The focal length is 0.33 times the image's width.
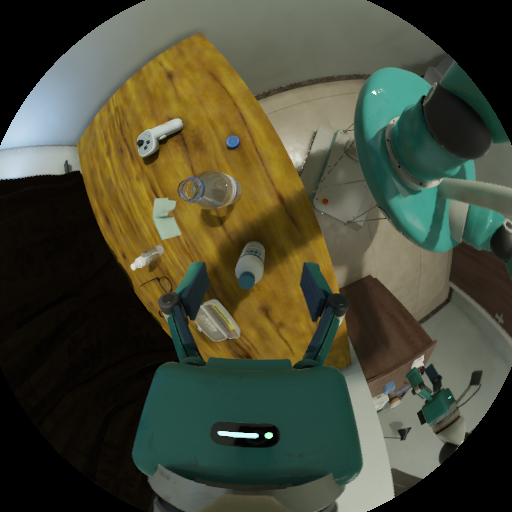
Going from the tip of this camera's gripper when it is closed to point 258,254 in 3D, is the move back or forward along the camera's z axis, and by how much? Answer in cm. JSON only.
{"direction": "forward", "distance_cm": 19.9}

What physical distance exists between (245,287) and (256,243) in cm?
14.2

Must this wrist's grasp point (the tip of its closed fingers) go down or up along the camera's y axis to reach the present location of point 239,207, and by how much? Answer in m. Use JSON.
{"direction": "up", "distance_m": 0.131}

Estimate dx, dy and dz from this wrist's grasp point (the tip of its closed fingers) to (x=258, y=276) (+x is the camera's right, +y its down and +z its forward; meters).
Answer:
(0.006, 0.019, 0.163)

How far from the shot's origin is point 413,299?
1.27 m

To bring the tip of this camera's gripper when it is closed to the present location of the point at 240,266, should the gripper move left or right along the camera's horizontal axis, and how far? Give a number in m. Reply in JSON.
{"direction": "left", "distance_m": 0.026}

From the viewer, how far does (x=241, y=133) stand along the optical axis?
0.31 m

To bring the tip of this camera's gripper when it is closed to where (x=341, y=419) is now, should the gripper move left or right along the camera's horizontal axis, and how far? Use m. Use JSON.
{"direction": "right", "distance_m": 0.027}

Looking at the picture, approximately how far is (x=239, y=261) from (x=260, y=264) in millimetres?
39

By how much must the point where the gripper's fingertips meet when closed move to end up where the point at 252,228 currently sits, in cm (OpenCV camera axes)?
(-0.7, -8.3, 26.1)

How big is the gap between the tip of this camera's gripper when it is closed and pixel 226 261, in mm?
307

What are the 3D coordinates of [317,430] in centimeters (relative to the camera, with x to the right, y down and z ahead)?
(1.7, 4.9, 2.6)

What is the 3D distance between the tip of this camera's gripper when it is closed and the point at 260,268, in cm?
16.5

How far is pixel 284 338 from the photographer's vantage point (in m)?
0.52

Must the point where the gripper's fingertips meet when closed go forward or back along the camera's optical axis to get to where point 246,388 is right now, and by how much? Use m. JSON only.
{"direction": "back", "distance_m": 0.095}

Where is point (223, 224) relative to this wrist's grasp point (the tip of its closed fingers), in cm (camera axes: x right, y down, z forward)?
(-7.7, -9.4, 26.3)

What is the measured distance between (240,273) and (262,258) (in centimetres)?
6.6

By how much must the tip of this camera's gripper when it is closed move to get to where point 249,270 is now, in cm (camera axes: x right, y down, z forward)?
(-1.0, 0.7, 15.3)

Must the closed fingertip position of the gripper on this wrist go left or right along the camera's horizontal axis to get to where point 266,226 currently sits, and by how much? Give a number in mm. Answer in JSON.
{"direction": "right", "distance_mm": 26}

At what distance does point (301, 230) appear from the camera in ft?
1.27
